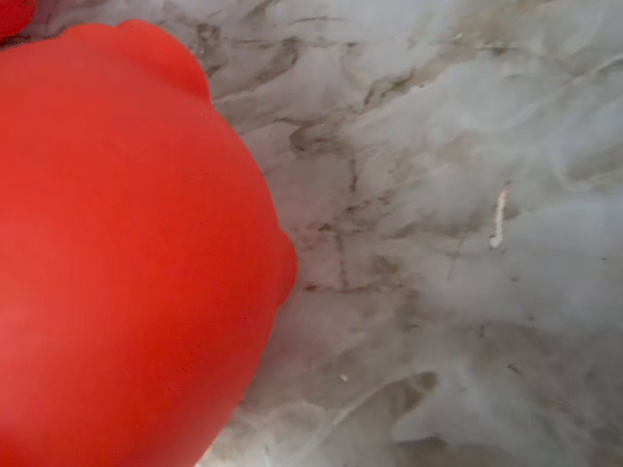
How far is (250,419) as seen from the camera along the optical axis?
161 mm

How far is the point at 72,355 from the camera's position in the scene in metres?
0.08

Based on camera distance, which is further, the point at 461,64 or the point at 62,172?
the point at 461,64

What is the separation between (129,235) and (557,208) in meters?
0.12

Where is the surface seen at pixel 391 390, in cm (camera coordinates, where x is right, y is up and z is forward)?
(2.3, -4.3, 15.4)

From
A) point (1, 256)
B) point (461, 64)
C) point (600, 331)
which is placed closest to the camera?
point (1, 256)

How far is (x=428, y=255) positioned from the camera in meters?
0.16

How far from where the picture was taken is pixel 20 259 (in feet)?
0.25

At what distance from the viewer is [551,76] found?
16.3cm

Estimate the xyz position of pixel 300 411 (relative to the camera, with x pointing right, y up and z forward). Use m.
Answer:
(-0.005, -0.052, 0.158)

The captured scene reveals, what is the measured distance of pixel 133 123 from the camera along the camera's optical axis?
91mm

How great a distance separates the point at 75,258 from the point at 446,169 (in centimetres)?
11.9

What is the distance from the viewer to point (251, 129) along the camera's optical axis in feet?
0.59

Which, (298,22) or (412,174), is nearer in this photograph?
(412,174)

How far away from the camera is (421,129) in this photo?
16.8 cm

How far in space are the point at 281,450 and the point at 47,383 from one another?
0.308 ft

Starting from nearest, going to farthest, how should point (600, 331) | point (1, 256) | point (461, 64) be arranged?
point (1, 256) < point (600, 331) < point (461, 64)

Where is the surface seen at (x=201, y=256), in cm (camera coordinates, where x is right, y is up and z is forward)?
(-2.1, -0.4, 9.2)

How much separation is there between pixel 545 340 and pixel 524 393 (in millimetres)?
15

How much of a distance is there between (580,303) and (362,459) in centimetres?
7.3

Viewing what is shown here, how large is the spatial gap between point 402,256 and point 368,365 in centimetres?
3.3

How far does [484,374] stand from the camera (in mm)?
150

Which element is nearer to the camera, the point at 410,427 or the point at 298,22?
the point at 410,427
